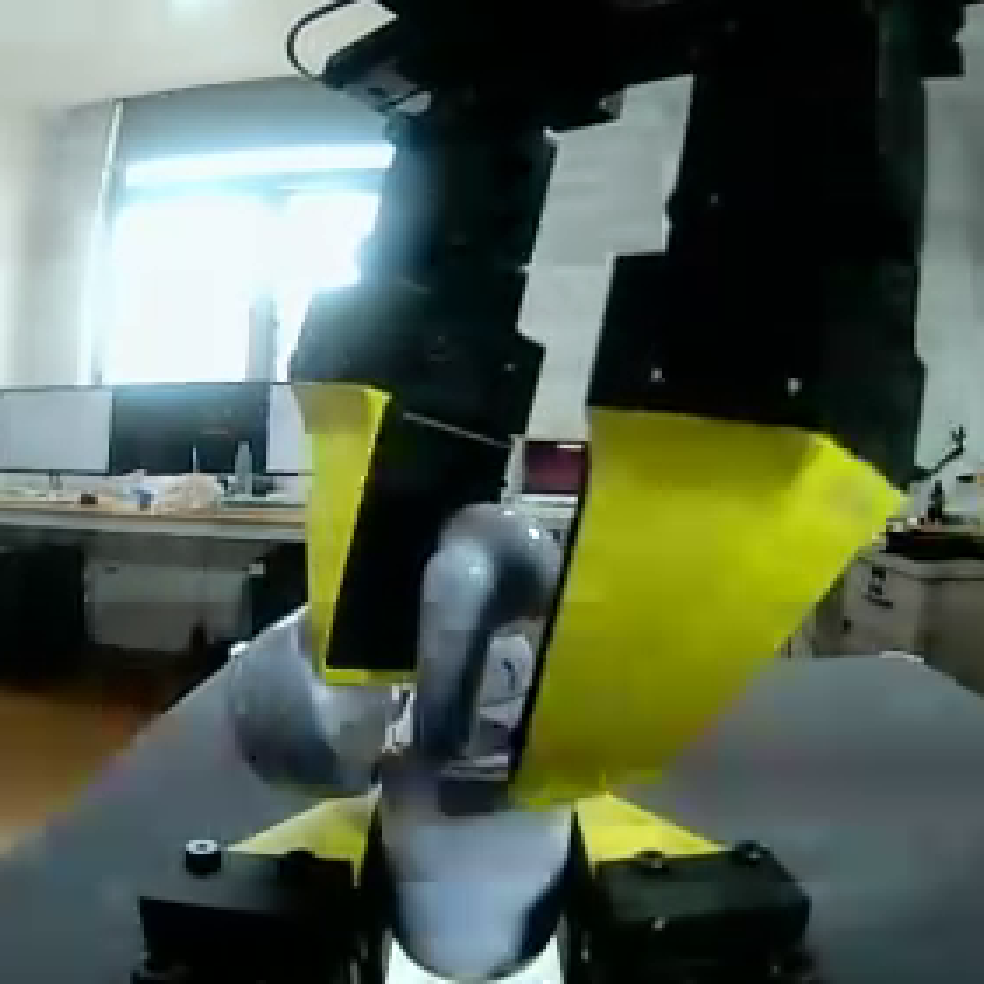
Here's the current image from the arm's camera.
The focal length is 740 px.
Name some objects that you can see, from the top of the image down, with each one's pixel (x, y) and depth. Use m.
- computer monitor: [155, 428]; 2.483 m
- computer monitor: [288, 453]; 2.504 m
- computer monitor: [551, 467]; 2.592 m
- black computer tower: [278, 586]; 2.202 m

